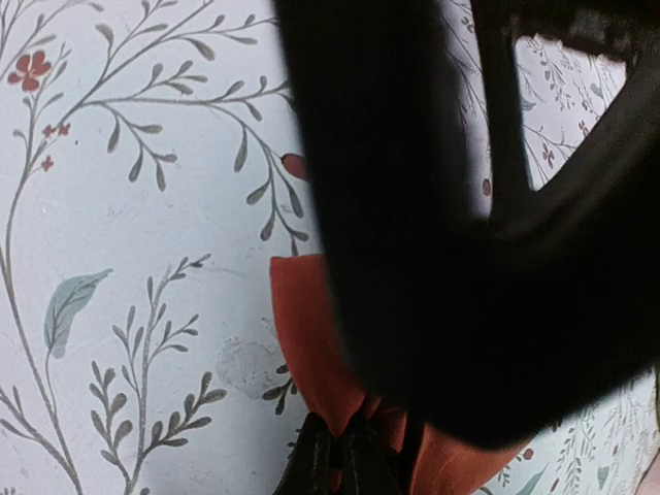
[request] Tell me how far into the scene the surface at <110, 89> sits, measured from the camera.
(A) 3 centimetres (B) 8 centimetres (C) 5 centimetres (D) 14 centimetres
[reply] B
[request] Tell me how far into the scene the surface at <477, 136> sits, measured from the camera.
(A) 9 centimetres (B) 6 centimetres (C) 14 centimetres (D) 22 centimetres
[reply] C
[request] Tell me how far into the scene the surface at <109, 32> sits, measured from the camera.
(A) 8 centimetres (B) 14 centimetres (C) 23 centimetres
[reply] A
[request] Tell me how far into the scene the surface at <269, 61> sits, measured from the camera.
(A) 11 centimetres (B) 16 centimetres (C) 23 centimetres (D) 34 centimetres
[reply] A
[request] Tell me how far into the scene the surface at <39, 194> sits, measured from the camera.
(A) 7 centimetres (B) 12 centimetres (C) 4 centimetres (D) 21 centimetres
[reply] A
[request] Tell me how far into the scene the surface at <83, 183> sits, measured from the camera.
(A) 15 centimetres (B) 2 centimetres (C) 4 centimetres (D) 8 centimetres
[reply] D
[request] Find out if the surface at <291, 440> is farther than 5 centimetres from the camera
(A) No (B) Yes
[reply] B
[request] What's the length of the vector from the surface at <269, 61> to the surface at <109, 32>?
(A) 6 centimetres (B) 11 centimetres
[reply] A
